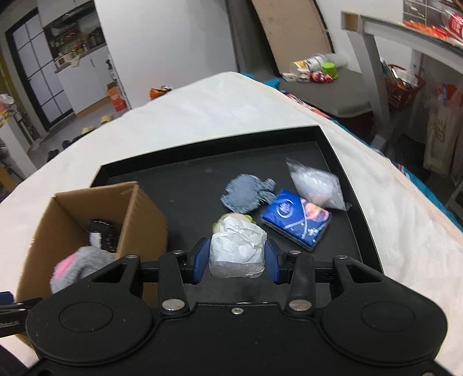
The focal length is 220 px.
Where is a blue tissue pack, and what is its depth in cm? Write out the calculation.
Location: (297, 221)
Edges: (271, 201), (322, 234)
Size in pixels = sqrt((322 - 271)**2 + (234 - 201)**2) = 61 px
Physical size ~ 7.2 cm
Distance from the camera = focal length * physical size / size in pixels = 220 * 7.2 / 61 = 26.0 cm
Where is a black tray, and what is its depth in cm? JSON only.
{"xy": [185, 185], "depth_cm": 32.7}
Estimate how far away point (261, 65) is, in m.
0.70
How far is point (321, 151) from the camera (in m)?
0.33
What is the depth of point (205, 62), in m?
1.43
